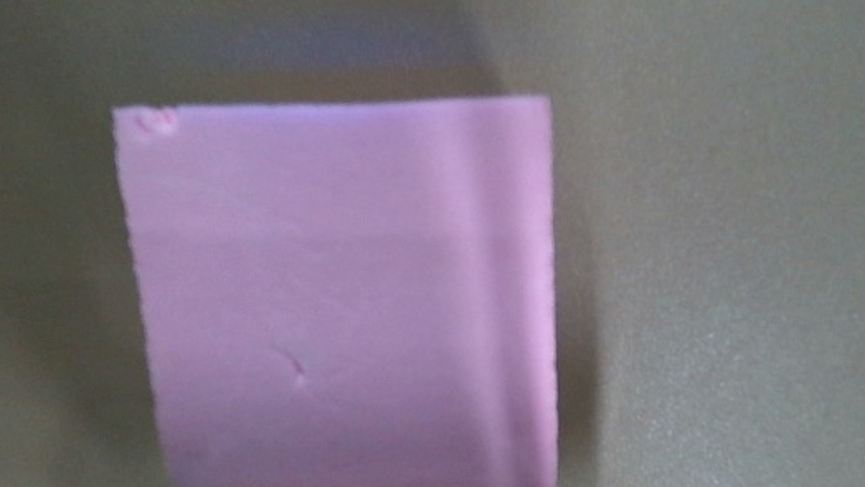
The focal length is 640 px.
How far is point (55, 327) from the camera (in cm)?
16.2
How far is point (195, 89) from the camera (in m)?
0.15
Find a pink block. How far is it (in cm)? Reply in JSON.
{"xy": [345, 260], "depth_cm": 9.4}
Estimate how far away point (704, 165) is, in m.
0.14
